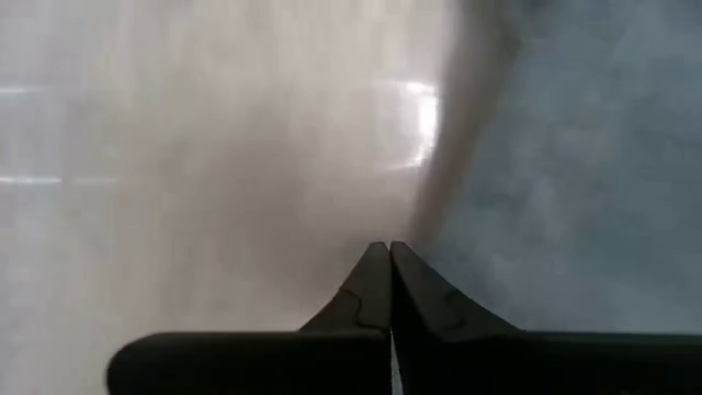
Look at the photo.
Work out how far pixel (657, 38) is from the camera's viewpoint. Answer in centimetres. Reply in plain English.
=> Pixel (657, 38) sits about 10.8 centimeters away.
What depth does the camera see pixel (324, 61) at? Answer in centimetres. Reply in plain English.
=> Maybe 11.0 centimeters.
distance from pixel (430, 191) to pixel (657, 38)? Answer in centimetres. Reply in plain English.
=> ~8.3 centimeters
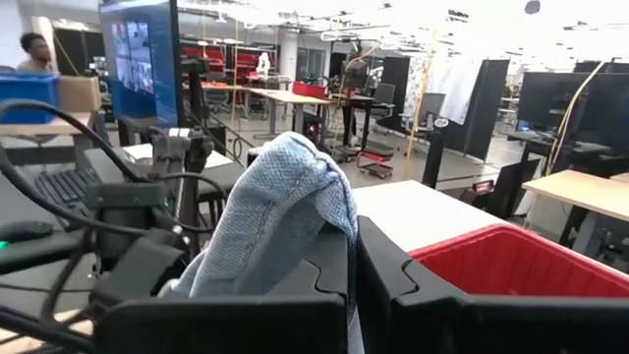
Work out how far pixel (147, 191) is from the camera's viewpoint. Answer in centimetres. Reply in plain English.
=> Pixel (147, 191) sits about 29.9 centimeters away.
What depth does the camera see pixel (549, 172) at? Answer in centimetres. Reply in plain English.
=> Maybe 228.3 centimeters.
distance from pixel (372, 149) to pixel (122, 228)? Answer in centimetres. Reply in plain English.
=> ~391.1 centimeters
